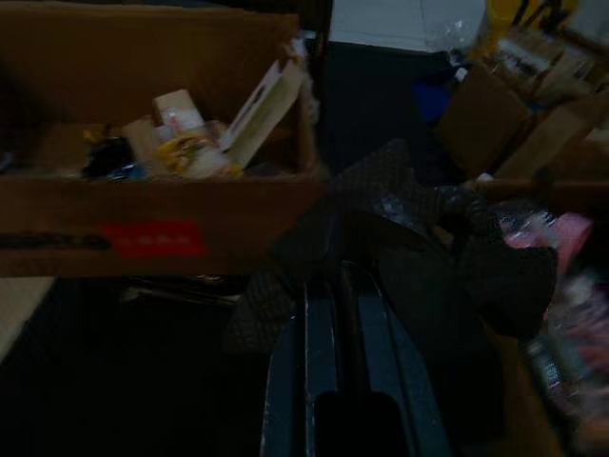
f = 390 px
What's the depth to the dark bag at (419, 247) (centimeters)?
12.0 cm.
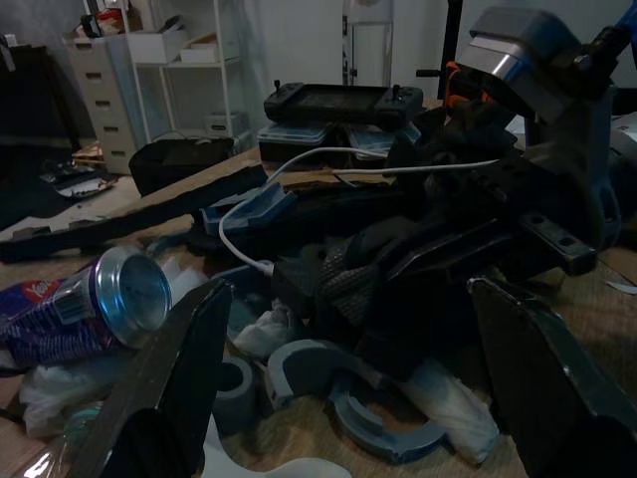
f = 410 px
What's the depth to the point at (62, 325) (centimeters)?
20.9 cm.
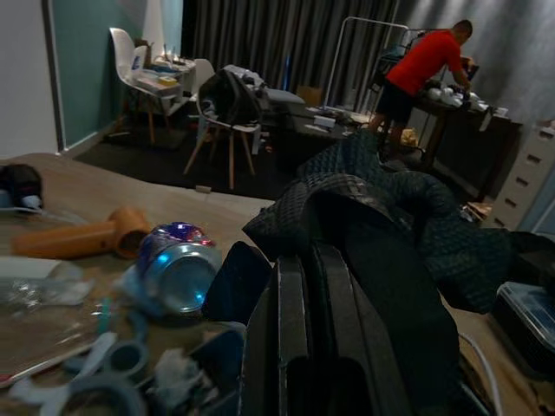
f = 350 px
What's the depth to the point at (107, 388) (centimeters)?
22.2 cm.
